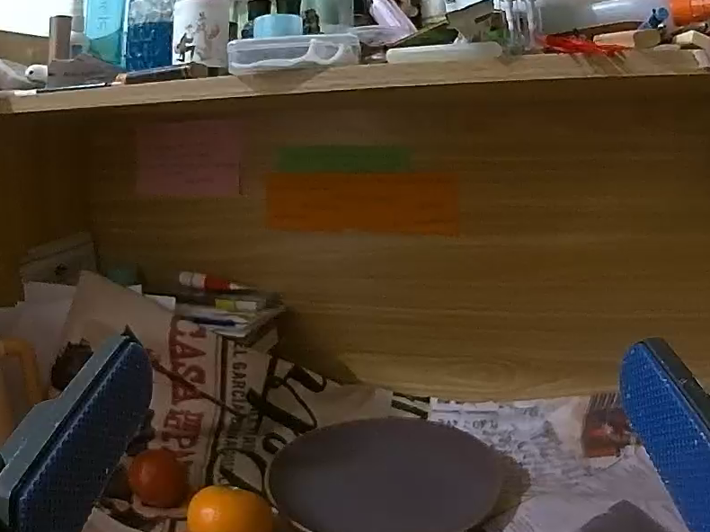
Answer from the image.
<question>Claim one: the large orange at [233, 516] sits left of the orange sticky note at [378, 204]. Claim two: the large orange at [233, 516] sits right of the orange sticky note. Which claim is true, the first claim or the second claim?</question>
<answer>the first claim</answer>
<question>Would the large orange at [233, 516] need a longer hook than the orange sticky note to pull it in to the camera?</question>
<answer>no</answer>
<question>Numbering the items starting from the image's right edge, which gets number 1, the large orange at [233, 516] or the orange sticky note?</question>
<answer>the orange sticky note</answer>
